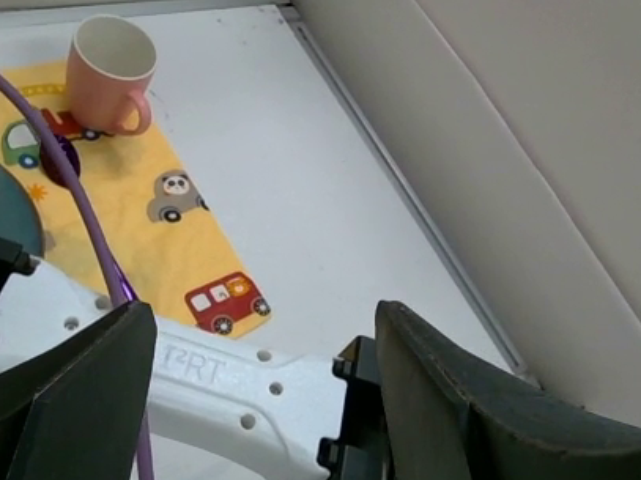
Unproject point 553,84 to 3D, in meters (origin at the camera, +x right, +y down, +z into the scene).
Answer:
(0.265, -0.178, 0.717)

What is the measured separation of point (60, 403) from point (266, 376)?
0.747ft

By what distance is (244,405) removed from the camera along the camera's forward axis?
298 millimetres

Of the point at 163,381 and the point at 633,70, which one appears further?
the point at 633,70

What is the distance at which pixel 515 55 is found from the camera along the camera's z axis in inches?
29.12

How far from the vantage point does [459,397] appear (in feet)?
0.283

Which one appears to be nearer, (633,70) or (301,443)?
(301,443)

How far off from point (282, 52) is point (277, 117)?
12.4 centimetres

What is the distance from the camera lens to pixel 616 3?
0.648m

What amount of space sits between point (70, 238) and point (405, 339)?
527mm

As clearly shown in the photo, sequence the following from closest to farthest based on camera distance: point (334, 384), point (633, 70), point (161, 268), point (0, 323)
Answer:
point (0, 323) < point (334, 384) < point (161, 268) < point (633, 70)

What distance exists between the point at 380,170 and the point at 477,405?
775 mm

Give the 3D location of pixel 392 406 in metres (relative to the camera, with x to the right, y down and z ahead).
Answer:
(0.014, 0.034, 0.124)

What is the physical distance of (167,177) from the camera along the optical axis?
0.667 metres

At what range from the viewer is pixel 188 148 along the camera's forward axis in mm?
701

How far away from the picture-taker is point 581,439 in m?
0.066

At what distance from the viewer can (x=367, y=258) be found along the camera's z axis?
0.757 meters

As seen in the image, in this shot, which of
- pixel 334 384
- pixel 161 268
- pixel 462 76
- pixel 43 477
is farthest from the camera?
pixel 462 76

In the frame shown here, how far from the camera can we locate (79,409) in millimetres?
94

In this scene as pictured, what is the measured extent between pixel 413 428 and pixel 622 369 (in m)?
0.740

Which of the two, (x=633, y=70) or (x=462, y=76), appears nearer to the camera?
(x=633, y=70)

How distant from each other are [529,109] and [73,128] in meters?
0.522

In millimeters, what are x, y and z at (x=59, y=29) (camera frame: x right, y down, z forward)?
(-302, -244, 694)
